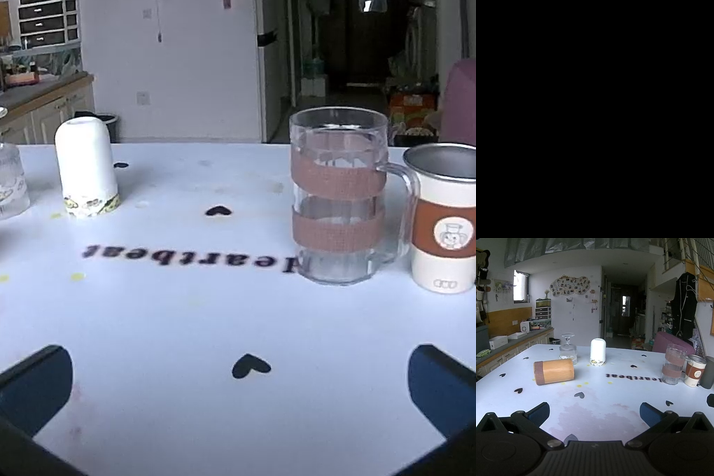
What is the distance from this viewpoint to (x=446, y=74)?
101.91 inches

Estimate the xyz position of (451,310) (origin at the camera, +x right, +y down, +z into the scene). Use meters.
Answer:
(0.155, 0.053, 0.353)

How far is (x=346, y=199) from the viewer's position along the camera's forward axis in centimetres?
36.4

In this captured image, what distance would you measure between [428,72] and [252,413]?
10.950ft

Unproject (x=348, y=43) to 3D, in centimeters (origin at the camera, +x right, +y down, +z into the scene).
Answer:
(93.5, -164.8, 413.1)

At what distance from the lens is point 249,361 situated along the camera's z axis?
0.323m

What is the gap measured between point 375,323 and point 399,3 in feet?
13.976

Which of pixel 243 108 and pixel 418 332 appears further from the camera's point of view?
pixel 243 108

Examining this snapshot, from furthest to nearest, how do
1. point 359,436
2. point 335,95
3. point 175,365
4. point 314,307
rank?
point 335,95 > point 314,307 > point 175,365 > point 359,436

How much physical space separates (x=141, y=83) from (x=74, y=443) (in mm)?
2936

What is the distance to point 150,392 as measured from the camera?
30.2cm

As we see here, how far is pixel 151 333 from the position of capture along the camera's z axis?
0.355m

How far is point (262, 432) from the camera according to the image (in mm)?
270

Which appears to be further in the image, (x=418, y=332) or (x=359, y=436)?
(x=418, y=332)

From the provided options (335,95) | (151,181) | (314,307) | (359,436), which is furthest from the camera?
(335,95)

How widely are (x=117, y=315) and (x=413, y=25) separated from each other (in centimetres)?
378.1

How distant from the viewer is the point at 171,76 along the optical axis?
9.560 ft

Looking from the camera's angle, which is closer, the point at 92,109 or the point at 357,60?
the point at 92,109

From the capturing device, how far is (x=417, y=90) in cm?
279.3

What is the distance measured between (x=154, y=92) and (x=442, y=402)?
3.057m

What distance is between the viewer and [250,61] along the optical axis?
109.25 inches

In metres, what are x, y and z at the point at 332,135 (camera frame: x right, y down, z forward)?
(0.066, -0.071, 0.355)

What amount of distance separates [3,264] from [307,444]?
1.082 ft
